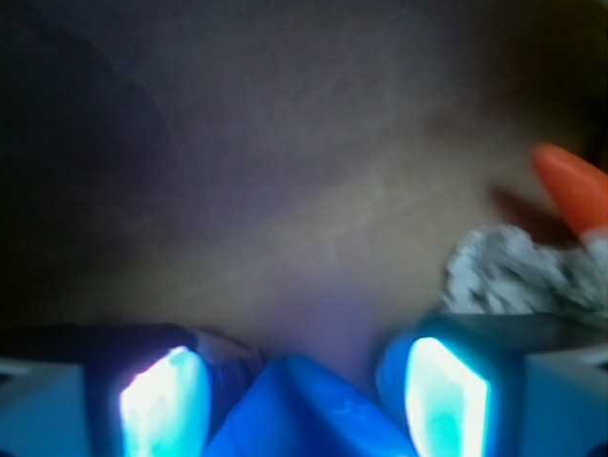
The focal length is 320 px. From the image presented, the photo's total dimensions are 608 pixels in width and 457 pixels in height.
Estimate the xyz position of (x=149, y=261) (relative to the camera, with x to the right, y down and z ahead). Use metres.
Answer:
(-0.036, 0.008, 0.072)

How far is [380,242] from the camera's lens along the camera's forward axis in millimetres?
85

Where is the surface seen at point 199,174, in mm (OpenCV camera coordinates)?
(-23, -12, 69)

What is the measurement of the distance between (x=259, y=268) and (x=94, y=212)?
3.9cm

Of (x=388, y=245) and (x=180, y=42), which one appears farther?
(x=388, y=245)

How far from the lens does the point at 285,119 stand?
7.1 centimetres

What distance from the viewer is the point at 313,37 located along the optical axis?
0.203 feet

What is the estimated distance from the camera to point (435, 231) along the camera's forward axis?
87mm

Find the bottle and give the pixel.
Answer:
[305, 417]

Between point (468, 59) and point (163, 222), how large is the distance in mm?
85

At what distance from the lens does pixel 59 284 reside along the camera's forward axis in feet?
0.22

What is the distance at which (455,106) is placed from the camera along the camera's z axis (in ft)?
0.28

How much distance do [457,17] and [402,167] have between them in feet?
0.12

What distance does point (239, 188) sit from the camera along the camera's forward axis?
0.07 m

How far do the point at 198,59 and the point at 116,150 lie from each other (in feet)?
0.08

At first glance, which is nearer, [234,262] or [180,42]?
[180,42]

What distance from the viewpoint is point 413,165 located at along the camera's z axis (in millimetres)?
86
